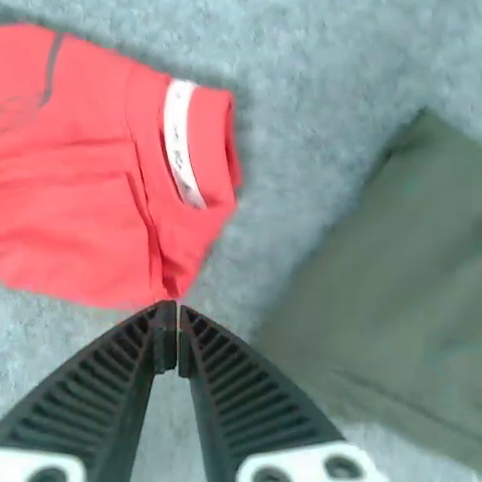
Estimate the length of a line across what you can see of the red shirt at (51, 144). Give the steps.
True span ≈ 12.8 cm
Edge pixels: (31, 290), (67, 35)
Span in pixels = √((67 - 31)² + (290 - 35)²) = 258 px
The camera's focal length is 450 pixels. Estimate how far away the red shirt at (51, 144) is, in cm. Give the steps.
Distance from the camera = focal length × true span / span in pixels = 450 × 12.8 / 258 = 22.3 cm
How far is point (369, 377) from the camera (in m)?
0.255
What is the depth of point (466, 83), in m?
0.249
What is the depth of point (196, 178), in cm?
22.1
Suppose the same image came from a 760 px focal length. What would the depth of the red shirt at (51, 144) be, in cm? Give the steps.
Distance from the camera = focal length × true span / span in pixels = 760 × 12.8 / 258 = 37.7 cm
